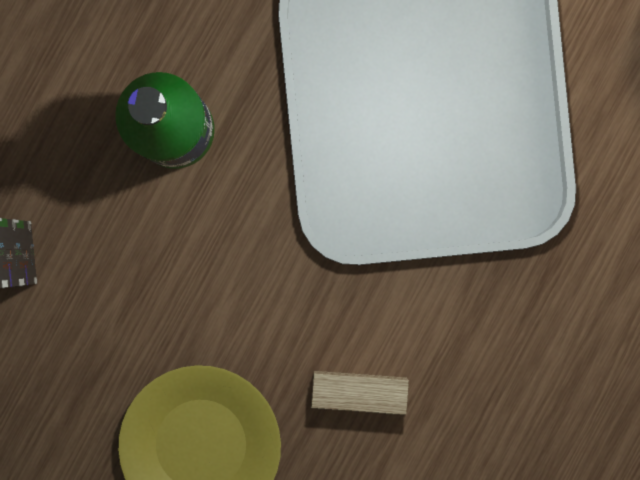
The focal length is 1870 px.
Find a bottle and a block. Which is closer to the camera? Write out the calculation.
Bottle: at (164, 120), depth ≈ 155.2 cm
Block: at (360, 392), depth ≈ 177.2 cm
Comparison: 155.2 < 177.2
Answer: bottle
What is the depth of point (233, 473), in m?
1.811
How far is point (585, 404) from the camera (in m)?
1.815
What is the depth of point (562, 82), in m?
1.782
